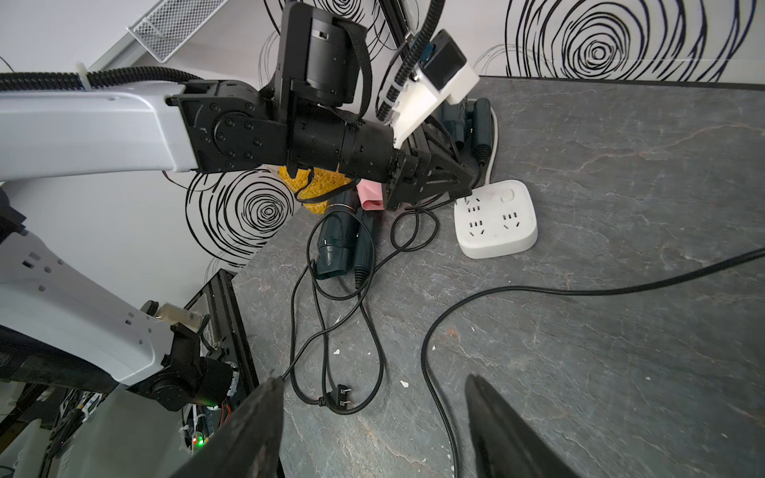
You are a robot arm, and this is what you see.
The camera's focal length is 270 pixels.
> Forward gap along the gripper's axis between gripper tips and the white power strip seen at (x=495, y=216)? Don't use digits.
twenty-seven centimetres
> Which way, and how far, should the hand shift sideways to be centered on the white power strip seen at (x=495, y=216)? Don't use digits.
sixteen centimetres to the right
